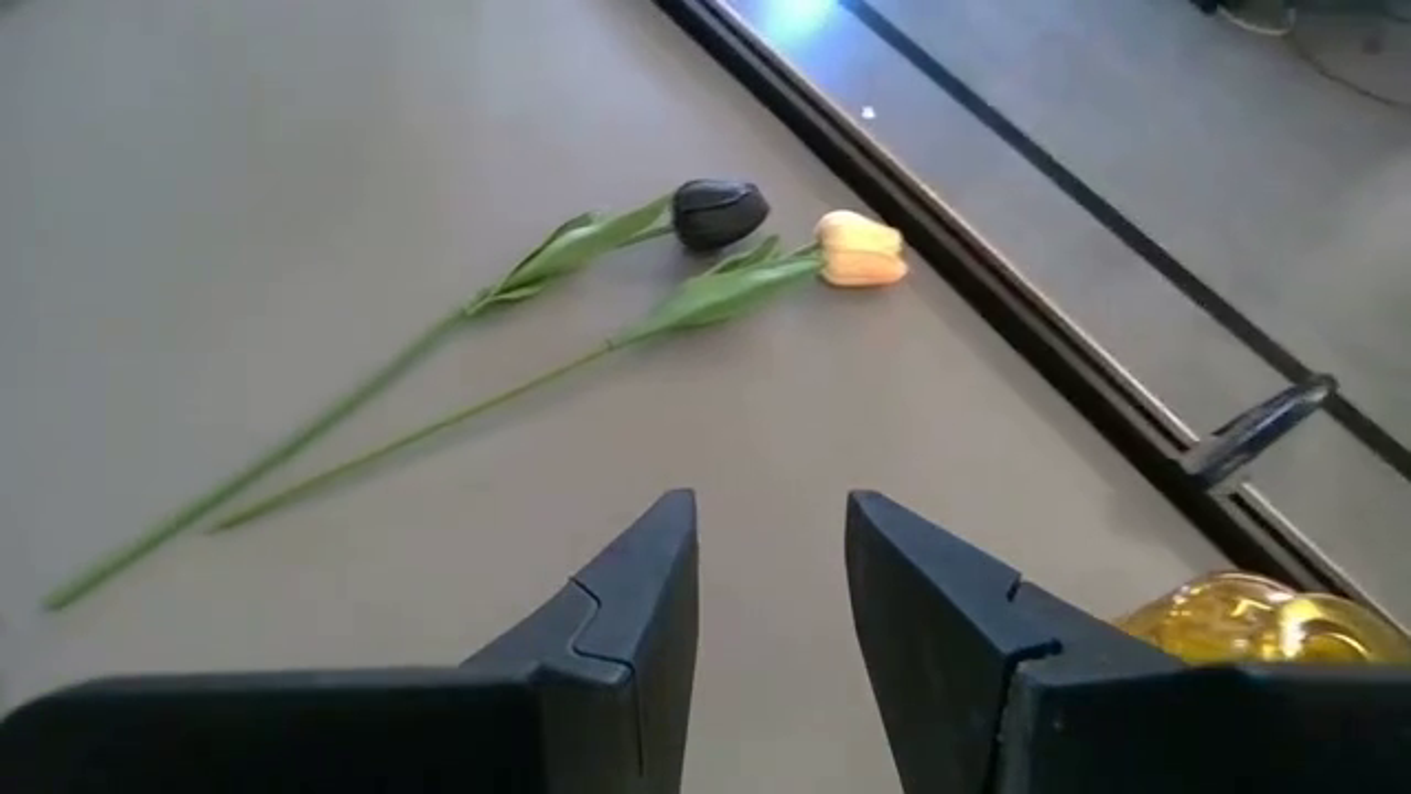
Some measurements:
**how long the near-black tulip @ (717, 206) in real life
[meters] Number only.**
0.046

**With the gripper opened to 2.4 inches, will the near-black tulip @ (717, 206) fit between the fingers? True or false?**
True

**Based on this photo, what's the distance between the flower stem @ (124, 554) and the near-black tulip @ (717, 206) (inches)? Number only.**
10.8

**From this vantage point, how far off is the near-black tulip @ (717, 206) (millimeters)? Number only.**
341

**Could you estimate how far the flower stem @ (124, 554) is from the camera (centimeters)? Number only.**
25.6

